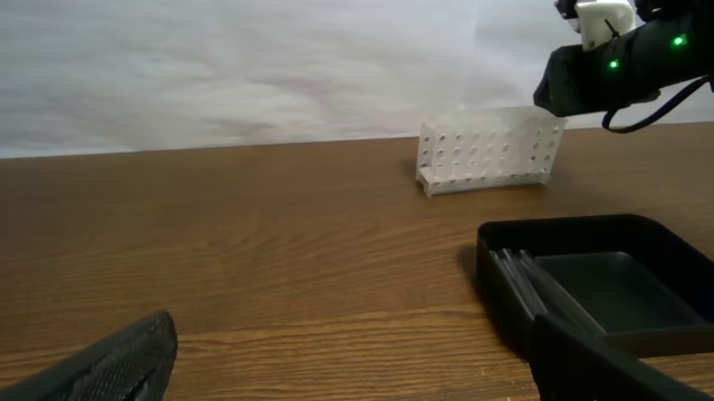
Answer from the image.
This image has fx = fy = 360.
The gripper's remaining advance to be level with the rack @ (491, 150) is 38.7 centimetres.
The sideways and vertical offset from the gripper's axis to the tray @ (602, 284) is 22.6 centimetres to the right and 14.7 centimetres down.
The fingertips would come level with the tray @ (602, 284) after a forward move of 21.1 centimetres.
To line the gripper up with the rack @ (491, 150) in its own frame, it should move 15.9 centimetres to the right and 7.6 centimetres down.
